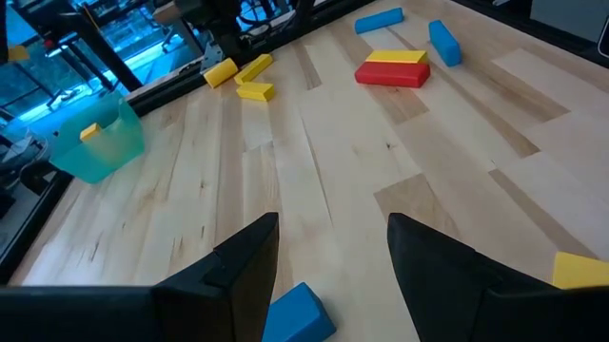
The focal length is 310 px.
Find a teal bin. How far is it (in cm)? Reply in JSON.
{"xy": [89, 160], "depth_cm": 49.6}
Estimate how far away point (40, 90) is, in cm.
388.4
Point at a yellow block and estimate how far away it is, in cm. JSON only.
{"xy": [261, 63], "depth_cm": 55.8}
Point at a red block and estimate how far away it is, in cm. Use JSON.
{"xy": [387, 74], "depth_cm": 37.2}
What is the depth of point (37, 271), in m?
0.405
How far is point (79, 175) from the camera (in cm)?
50.0
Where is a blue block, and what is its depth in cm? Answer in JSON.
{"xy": [444, 43], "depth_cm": 35.0}
